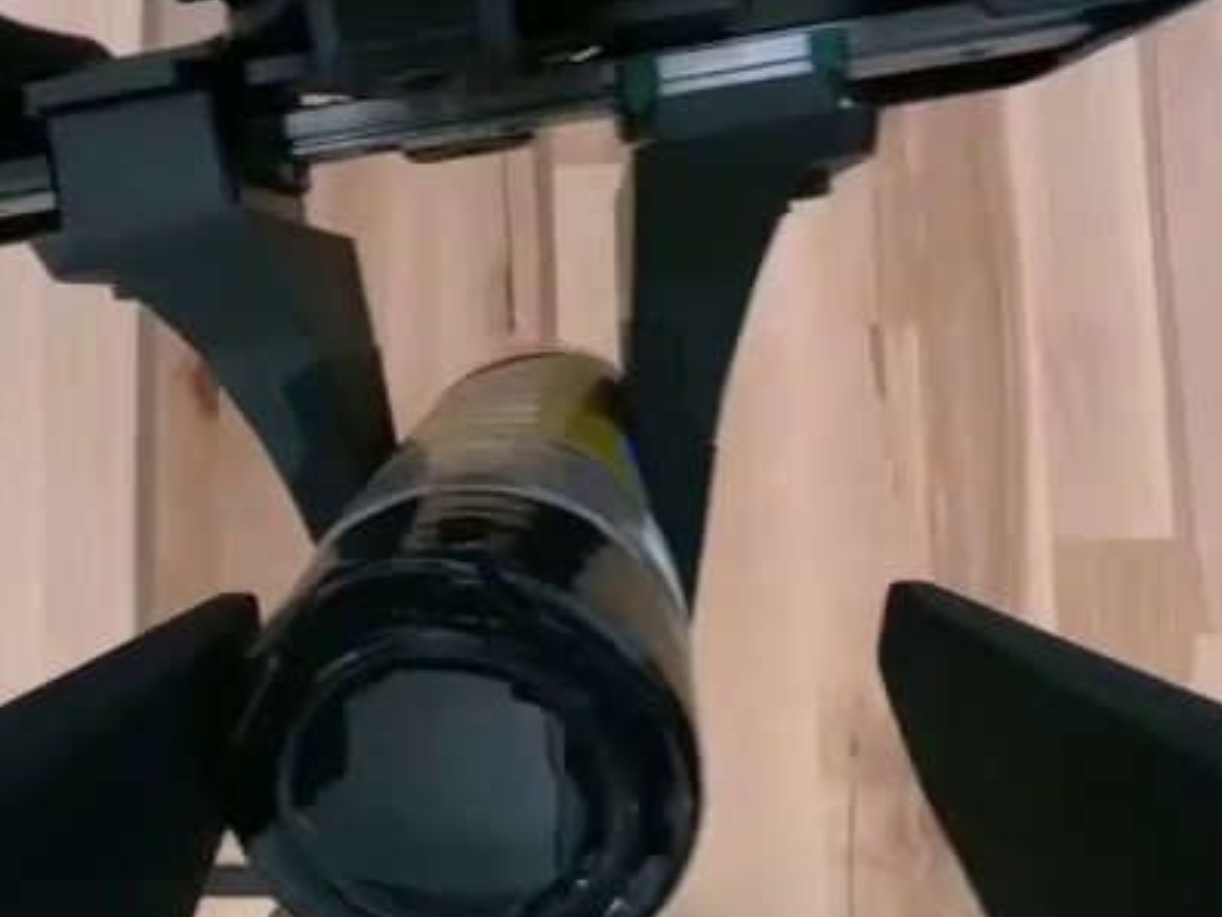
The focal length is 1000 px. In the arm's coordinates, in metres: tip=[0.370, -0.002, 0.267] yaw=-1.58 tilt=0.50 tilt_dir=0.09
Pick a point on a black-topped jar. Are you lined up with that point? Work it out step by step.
Black-topped jar: pixel (467, 785)
Where the gripper would land: (591, 631)
Offset right in the image ≈ -0.012 m
Offset up in the image ≈ -0.013 m
Image right, in the arm's axes = (cos(yaw), sin(yaw)) = (cos(-1.58), sin(-1.58)) = (-0.009, -1.000)
Image up, in the arm's axes = (-sin(yaw), cos(yaw)) = (1.000, -0.009)
Move = offset right × image right + offset up × image up = -0.012 × (-0.009, -1.000) + (-0.013) × (1.000, -0.009) = (-0.013, 0.012) m
Goal = tip + move = (0.370, -0.002) + (-0.013, 0.012) = (0.357, 0.010) m
Length of the move = √((-0.013)² + 0.012²) = 0.018 m
Lined up (within 0.02 m)? 0.018 < 0.02, so yes
